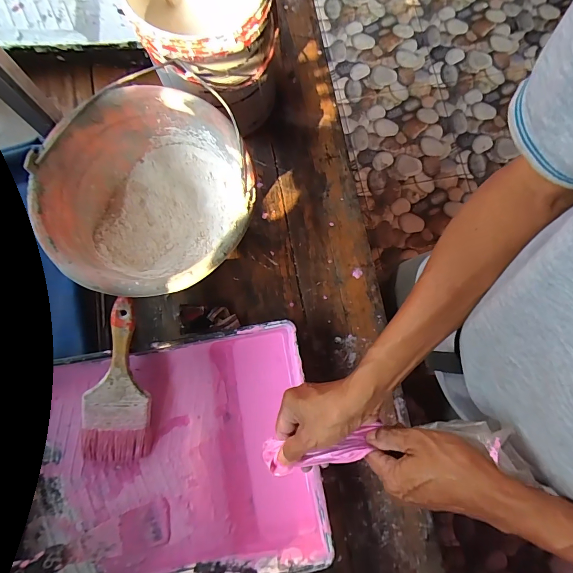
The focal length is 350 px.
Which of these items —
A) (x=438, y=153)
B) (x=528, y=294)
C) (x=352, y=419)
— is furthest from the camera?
(x=438, y=153)

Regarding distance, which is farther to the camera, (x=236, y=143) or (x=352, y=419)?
(x=236, y=143)

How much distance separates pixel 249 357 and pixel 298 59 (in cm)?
51.5

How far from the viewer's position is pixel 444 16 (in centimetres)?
156.6

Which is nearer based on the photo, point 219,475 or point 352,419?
point 352,419

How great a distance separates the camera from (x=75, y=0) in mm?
591

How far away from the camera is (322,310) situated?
0.53 m

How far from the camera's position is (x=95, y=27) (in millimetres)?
603

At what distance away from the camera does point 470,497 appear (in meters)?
0.27

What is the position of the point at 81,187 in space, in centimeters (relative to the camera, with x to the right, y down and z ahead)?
(-26.5, -12.8, 45.2)

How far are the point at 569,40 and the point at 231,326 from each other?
430 millimetres

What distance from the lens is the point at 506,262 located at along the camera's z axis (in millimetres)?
286

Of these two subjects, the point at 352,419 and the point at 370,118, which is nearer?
the point at 352,419

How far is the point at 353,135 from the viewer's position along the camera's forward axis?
1.41 metres

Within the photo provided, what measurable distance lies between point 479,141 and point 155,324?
146.8 cm

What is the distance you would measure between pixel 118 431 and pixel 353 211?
17.49 inches

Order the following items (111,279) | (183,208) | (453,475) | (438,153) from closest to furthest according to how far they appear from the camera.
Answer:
(453,475) → (111,279) → (183,208) → (438,153)

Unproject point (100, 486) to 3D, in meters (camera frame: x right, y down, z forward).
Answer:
(-0.226, 0.243, 0.426)

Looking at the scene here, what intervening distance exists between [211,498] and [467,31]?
1975mm

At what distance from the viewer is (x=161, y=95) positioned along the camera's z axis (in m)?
0.41

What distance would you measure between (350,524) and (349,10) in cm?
188.8

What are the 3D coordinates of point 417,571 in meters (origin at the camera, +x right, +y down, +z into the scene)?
(0.174, 0.380, 0.467)

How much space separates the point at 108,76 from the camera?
0.58 m
